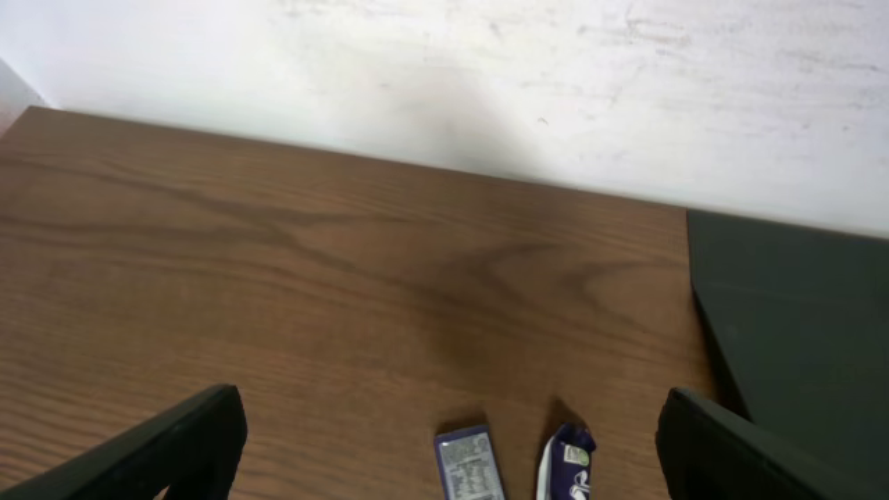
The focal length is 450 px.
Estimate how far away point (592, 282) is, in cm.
39.6
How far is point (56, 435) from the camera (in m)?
0.33
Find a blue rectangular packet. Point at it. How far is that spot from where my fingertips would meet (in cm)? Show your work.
Where the fingertips would meet: at (443, 410), depth ≈ 9.5 cm
Blue rectangular packet: at (563, 471), depth ≈ 30.1 cm
Forward = object depth − fingertip depth = 30.1 − 9.5 = 20.6 cm
Right of the fingertips ≈ 7.8 cm
Down from the fingertips ≈ 11.4 cm
Straight-line distance = √(forward² + right² + down²) = √(20.6² + 7.8² + 11.4²) = 24.8 cm
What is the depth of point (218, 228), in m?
0.42
